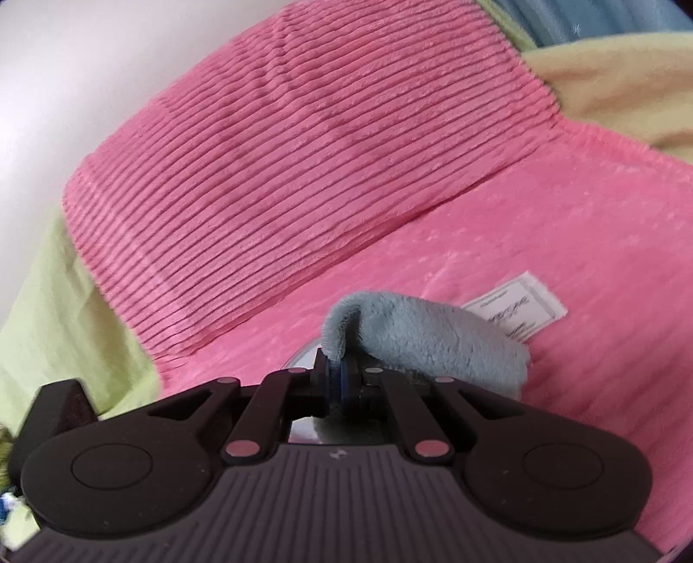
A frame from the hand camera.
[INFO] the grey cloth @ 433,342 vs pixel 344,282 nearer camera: the grey cloth @ 433,342
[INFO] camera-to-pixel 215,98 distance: 41.3 cm
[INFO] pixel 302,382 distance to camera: 9.7 cm
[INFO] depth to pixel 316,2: 39.6 cm
